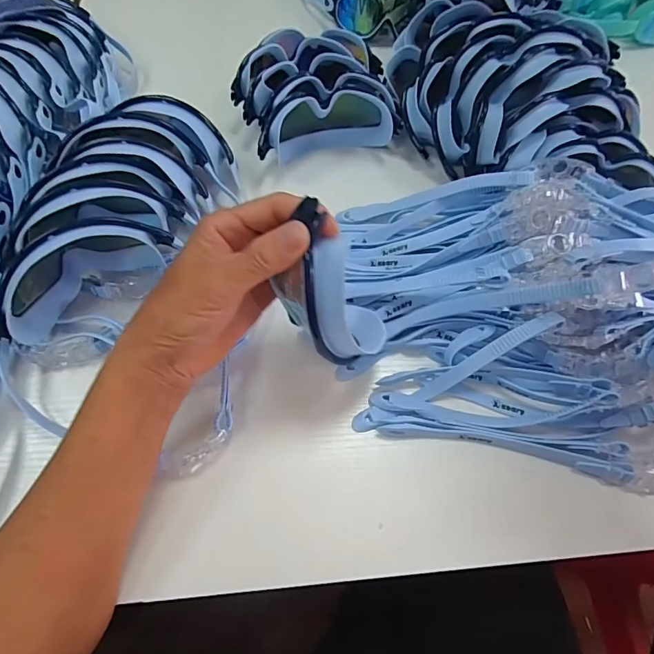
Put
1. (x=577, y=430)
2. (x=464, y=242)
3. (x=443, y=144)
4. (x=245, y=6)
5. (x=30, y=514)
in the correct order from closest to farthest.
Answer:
(x=30, y=514) < (x=577, y=430) < (x=464, y=242) < (x=443, y=144) < (x=245, y=6)

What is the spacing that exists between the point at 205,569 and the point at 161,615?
0.74 m

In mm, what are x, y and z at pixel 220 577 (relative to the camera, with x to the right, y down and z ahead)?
(-72, 169, 303)

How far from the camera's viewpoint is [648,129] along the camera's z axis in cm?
67.6

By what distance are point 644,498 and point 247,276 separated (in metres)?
0.33

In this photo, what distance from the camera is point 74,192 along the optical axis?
36.2 cm

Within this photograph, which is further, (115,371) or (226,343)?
(226,343)

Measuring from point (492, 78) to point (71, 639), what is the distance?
537 millimetres

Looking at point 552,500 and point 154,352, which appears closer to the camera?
point 154,352

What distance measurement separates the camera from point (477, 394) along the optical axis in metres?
0.36

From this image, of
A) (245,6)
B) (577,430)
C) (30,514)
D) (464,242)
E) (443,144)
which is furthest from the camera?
(245,6)

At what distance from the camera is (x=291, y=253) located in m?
0.24

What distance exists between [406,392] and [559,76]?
1.054ft

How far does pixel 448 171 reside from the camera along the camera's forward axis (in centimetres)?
46.4

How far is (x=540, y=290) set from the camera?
1.094ft

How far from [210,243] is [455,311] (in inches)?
8.09

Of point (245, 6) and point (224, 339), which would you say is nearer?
point (224, 339)

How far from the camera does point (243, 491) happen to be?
1.069 feet

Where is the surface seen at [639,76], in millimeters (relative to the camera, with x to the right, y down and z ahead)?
(462, -371, 651)

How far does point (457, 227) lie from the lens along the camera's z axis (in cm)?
40.0

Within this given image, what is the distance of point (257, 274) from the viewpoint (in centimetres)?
24.0

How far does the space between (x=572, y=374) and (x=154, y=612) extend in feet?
2.97

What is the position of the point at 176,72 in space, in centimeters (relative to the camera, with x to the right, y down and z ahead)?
(-19.1, -32.4, 56.4)
